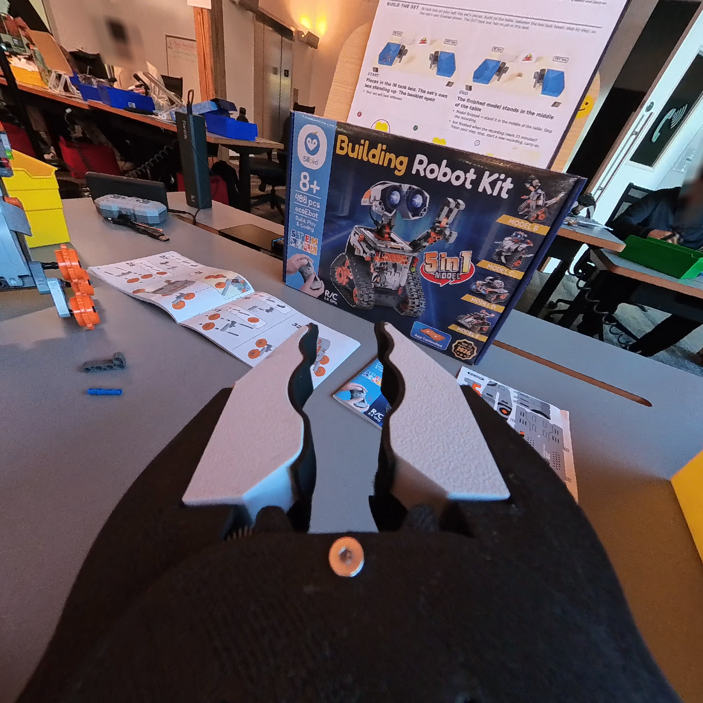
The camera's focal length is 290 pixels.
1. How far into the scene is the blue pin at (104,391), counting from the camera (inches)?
Approximately 9.9 in
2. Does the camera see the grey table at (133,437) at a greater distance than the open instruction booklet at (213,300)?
No
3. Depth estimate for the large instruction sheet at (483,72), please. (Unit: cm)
Approximately 37.0 cm
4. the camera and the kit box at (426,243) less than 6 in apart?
No
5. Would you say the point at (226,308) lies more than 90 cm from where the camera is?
No
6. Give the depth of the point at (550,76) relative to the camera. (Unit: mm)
Approximately 350 mm
